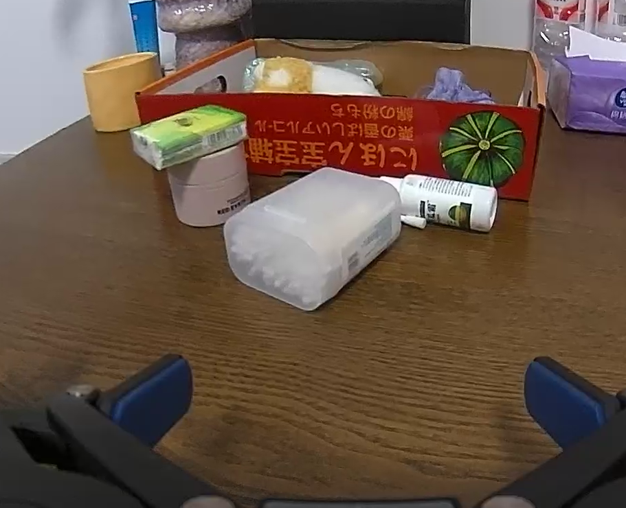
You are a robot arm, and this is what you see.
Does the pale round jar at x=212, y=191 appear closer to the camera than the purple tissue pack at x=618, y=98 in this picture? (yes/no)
yes
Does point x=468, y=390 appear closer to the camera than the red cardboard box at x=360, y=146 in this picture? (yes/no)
yes
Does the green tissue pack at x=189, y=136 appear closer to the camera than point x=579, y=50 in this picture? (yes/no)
yes
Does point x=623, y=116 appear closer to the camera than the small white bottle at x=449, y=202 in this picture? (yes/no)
no
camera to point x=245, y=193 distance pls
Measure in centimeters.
35.3 cm
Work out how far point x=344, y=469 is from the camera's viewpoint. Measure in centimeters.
18.2 cm
